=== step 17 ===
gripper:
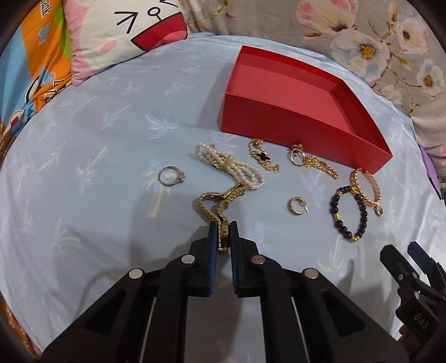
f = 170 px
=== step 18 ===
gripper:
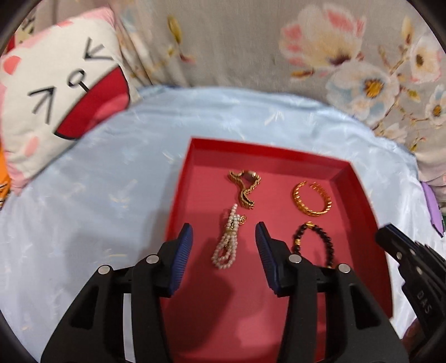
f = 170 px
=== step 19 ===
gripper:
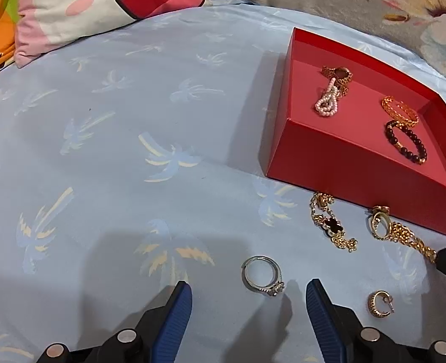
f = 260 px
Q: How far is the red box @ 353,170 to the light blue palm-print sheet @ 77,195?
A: 17.7 cm
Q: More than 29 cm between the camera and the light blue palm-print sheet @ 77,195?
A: no
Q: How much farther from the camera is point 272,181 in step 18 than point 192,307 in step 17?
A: 13.6 cm
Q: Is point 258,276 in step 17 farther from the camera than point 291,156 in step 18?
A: no
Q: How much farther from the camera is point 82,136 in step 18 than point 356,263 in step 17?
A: 12.2 cm
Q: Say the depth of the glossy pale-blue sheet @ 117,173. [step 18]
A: 21.4 cm
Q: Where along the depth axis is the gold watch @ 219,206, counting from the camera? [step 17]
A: 13.8 cm
